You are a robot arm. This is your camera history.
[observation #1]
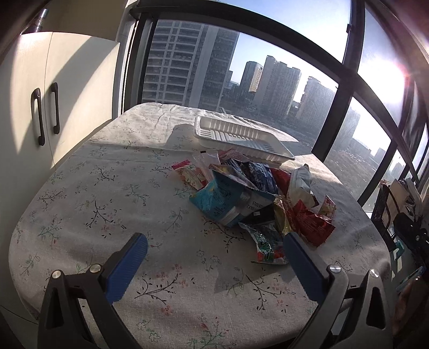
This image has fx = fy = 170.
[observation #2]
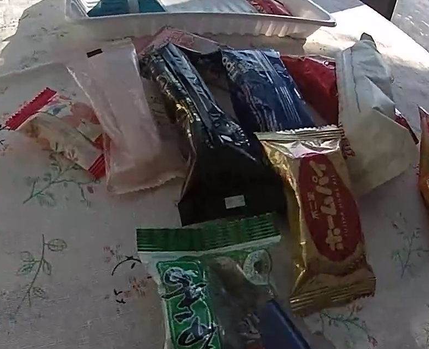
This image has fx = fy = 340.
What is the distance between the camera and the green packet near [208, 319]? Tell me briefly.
4.4 inches or so.

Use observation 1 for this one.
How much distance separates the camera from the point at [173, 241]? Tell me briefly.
It's 6.8 inches away.

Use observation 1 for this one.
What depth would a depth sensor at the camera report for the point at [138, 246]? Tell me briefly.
It's about 3.6 inches away.

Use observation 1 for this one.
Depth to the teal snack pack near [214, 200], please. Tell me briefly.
Close to 7.8 inches.

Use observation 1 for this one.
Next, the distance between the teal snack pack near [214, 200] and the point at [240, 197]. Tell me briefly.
About 1.2 inches.

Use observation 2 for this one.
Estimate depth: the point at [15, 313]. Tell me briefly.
That's 4.6 inches.

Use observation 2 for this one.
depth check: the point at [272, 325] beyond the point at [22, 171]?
no

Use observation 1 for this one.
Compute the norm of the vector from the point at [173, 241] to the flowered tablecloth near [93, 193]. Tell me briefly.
About 5.4 inches apart.

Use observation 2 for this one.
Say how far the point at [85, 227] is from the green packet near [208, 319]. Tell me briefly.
About 3.0 inches apart.

